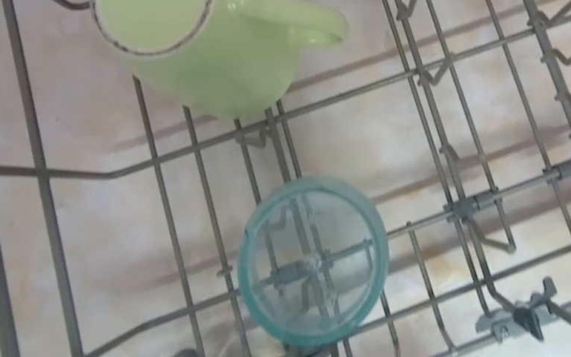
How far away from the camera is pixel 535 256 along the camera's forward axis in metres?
0.33

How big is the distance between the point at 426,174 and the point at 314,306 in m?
0.17

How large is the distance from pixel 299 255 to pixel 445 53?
19.9 centimetres

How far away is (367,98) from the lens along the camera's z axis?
35.2 centimetres

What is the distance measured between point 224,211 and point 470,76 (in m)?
0.20

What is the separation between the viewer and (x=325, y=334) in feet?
0.67

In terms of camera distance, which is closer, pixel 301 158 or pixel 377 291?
pixel 377 291

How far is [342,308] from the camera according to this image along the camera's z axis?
0.21 metres

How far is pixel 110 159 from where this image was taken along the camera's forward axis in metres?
0.38

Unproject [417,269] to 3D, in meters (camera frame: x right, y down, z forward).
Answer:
(0.092, 0.058, 0.343)

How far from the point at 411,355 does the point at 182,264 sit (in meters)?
0.16

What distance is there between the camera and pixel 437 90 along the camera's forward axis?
0.34 m

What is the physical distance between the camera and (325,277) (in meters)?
0.21

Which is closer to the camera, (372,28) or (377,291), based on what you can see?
(377,291)

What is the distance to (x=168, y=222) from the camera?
37.4 cm

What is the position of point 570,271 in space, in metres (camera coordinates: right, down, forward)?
(0.198, 0.062, 0.324)

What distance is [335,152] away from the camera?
35.6 centimetres

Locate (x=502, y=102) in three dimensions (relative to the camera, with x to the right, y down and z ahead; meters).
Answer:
(0.156, -0.050, 0.333)

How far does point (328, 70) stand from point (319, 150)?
0.05 metres

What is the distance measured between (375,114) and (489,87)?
0.281 feet
